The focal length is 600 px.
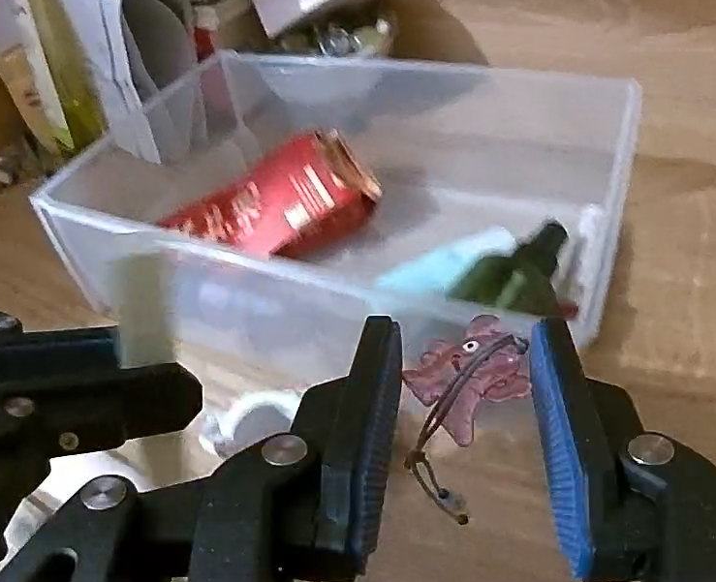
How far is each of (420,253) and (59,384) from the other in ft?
0.686

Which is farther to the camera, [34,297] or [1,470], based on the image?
[34,297]

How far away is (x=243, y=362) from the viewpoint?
10.78 inches

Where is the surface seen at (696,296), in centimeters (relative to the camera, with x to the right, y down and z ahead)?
(15.4, 0.7, 24.5)

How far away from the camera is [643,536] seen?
2.67 inches

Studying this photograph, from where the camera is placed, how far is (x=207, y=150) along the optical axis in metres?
0.361

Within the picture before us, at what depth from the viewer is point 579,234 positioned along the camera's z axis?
10.88 inches

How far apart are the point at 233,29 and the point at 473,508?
351mm

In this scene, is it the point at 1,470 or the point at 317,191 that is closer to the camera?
the point at 1,470

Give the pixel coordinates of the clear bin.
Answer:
(606,167)

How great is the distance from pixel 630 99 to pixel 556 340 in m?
0.183

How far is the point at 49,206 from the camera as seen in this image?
260 mm

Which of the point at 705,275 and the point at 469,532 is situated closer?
the point at 469,532

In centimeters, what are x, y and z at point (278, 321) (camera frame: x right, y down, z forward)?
(-3.1, 1.2, 22.9)

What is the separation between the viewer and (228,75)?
0.359 m

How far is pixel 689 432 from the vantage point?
0.200 metres

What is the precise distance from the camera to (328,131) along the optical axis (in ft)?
1.073

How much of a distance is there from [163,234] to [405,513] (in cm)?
13.7
